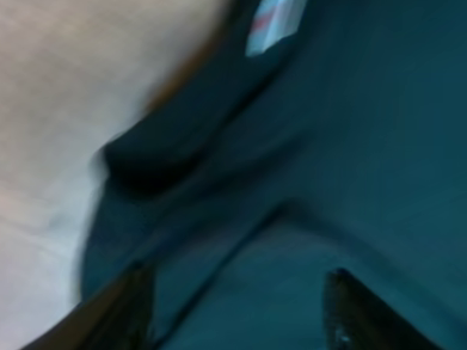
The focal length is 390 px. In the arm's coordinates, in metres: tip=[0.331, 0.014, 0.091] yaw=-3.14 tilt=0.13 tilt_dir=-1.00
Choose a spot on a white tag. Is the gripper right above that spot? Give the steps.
White tag: pixel (283, 7)
Where the gripper would land: (255, 148)
Error right in the image ~ 0.011 m
Error up in the image ~ 0.064 m
Image right, in the arm's axes = (cos(yaw), sin(yaw)) = (cos(-3.14), sin(-3.14)) = (-1.000, -0.002)
Image up, in the arm's axes = (-sin(yaw), cos(yaw)) = (0.002, -1.000)
Move = error right * image right + error up * image up = 0.011 * (-1.000, -0.002) + 0.064 * (0.002, -1.000) = (-0.011, -0.064) m
Goal = tip + move = (0.331, 0.014) + (-0.011, -0.064) = (0.320, -0.050) m
Length of the move = sqrt((-0.011)**2 + (-0.064)**2) = 0.065 m
Lined up (within 0.02 m)? 0.065 >= 0.02, so no
